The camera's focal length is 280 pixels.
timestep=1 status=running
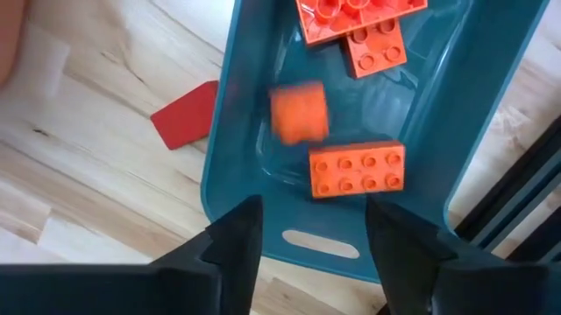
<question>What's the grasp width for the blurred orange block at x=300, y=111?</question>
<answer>About 3.5 centimetres.</answer>
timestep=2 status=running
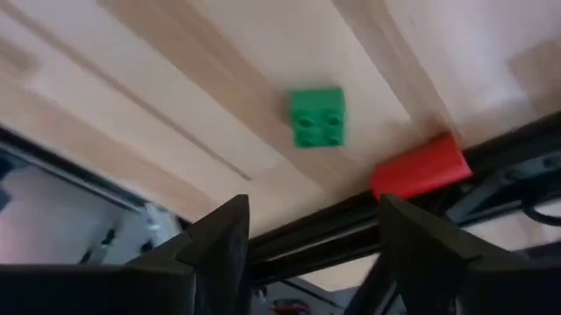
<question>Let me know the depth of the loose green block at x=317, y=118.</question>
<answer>About 17.2 centimetres.</answer>
